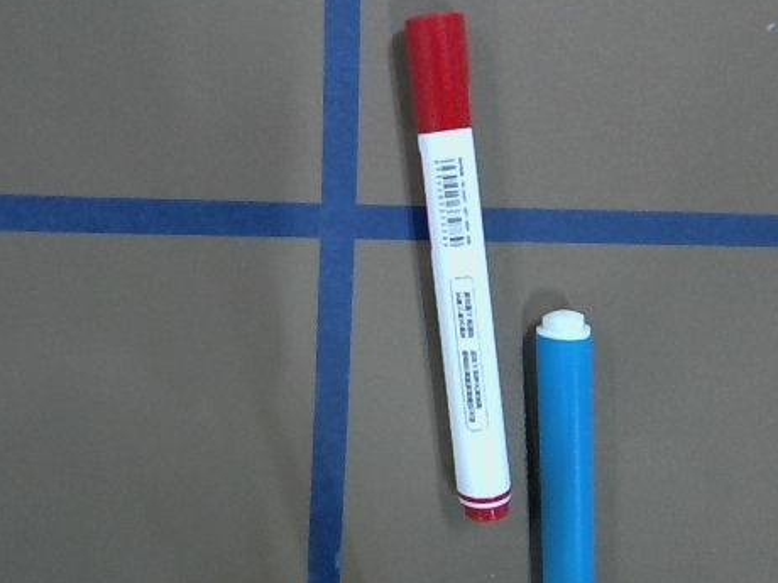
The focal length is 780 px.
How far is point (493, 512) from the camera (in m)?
0.22
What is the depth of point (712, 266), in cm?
23.5
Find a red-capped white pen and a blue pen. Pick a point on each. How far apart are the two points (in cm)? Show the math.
Red-capped white pen: at (459, 269), depth ≈ 21.2 cm
Blue pen: at (564, 487), depth ≈ 22.7 cm
Offset across the image ≈ 7.2 cm
Depth offset = 22.7 − 21.2 = 1.5 cm
Distance = √(offset across the image² + depth offset²) = √(7.2² + 1.5²) = 7.4 cm
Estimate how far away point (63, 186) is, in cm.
21.1
